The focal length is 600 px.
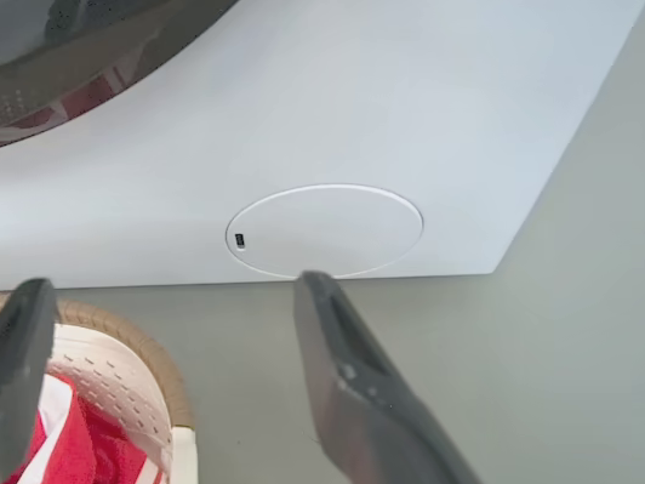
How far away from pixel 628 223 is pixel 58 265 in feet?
1.269

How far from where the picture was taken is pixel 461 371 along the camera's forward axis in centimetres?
40.4

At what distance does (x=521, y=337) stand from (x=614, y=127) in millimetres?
189

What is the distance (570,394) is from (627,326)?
2.33 inches

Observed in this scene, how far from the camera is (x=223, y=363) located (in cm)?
40.6

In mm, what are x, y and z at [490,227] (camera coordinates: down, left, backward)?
(-9, -97, -392)

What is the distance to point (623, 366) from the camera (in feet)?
1.331

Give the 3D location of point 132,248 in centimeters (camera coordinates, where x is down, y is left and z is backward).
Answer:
(0.4, 12.2, -37.3)

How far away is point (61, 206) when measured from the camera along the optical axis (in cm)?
32.9

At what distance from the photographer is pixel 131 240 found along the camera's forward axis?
14.39 inches

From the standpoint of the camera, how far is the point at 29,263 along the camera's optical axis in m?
0.373

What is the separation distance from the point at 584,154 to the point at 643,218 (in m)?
0.061

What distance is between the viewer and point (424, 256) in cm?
41.2

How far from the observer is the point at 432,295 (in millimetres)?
433

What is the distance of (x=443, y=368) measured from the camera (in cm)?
40.5

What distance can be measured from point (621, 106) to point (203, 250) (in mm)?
340

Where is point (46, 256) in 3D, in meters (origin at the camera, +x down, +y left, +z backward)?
(0.010, 0.182, -0.368)

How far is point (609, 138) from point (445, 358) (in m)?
0.216
